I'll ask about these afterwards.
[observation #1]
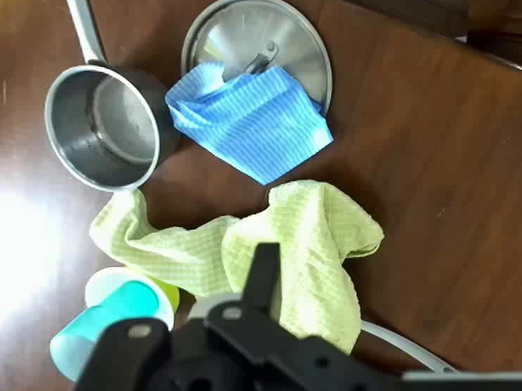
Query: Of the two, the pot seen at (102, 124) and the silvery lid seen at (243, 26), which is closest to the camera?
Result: the silvery lid
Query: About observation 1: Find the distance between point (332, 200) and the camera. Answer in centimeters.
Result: approximately 59.6 centimetres
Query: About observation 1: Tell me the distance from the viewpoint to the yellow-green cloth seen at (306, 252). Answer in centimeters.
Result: approximately 61.2 centimetres
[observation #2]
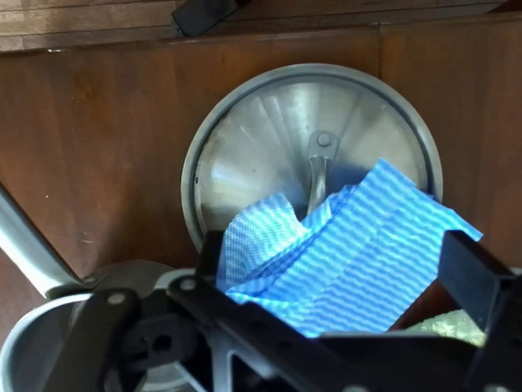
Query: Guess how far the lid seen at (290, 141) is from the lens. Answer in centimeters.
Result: approximately 29.1 centimetres
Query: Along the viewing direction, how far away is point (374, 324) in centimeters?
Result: approximately 30.3 centimetres
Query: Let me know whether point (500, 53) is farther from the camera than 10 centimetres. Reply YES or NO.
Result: YES
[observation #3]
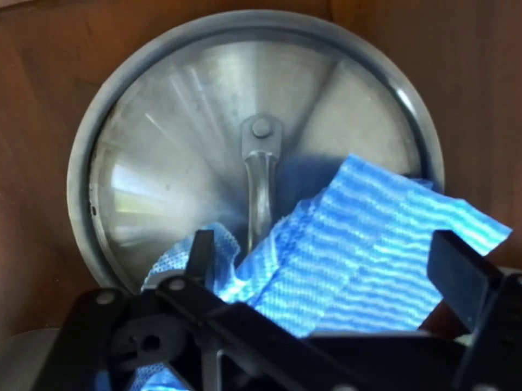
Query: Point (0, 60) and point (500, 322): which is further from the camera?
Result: point (0, 60)
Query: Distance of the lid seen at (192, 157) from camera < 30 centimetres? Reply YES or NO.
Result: YES
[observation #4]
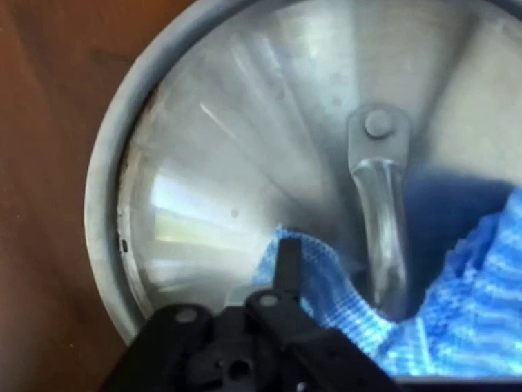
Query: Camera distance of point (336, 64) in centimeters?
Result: approximately 15.9 centimetres
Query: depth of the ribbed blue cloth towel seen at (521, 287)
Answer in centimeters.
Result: approximately 13.7 centimetres
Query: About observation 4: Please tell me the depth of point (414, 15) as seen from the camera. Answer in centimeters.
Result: approximately 15.1 centimetres
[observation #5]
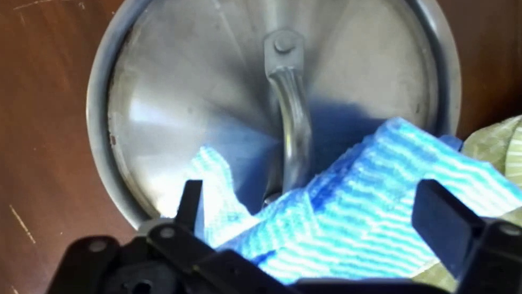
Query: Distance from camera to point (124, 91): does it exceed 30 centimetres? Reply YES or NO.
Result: NO
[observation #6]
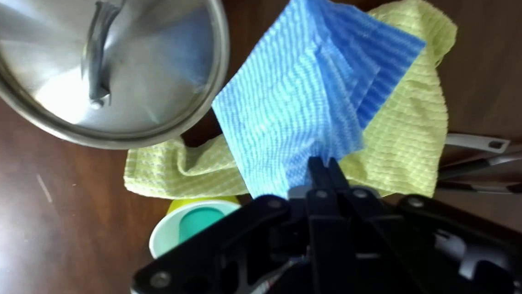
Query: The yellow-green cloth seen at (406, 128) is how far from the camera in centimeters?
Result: approximately 37.3 centimetres
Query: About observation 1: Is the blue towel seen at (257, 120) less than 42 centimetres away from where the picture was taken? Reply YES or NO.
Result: NO
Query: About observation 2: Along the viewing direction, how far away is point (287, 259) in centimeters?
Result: approximately 23.8 centimetres
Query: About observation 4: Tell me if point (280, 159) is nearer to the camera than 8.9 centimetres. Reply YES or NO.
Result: NO
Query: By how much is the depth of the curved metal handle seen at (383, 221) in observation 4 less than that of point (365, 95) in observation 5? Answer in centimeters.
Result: 3.6 centimetres
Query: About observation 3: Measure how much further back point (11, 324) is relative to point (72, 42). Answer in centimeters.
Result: approximately 5.6 centimetres
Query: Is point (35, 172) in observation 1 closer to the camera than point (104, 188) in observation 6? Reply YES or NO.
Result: NO
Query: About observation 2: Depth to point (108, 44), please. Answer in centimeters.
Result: approximately 28.9 centimetres
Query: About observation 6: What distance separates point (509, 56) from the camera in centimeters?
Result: approximately 44.5 centimetres
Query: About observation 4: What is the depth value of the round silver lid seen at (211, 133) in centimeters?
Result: approximately 17.3 centimetres
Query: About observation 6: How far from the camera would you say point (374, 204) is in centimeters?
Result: approximately 12.0 centimetres
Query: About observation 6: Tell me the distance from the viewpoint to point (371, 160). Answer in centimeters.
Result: approximately 40.9 centimetres
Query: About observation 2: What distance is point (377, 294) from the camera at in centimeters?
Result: approximately 29.2 centimetres
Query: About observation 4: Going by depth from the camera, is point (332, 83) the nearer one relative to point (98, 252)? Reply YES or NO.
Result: YES
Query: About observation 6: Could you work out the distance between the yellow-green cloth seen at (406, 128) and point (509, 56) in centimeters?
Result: approximately 20.8 centimetres
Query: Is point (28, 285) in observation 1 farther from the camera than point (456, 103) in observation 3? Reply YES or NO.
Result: YES
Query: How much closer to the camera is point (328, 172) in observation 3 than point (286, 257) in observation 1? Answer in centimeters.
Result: 43.1 centimetres
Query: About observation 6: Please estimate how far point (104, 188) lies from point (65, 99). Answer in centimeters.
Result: approximately 16.5 centimetres
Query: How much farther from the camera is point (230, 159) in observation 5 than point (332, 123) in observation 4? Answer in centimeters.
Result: 3.2 centimetres
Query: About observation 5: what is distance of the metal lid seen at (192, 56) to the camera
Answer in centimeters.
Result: approximately 18.3 centimetres
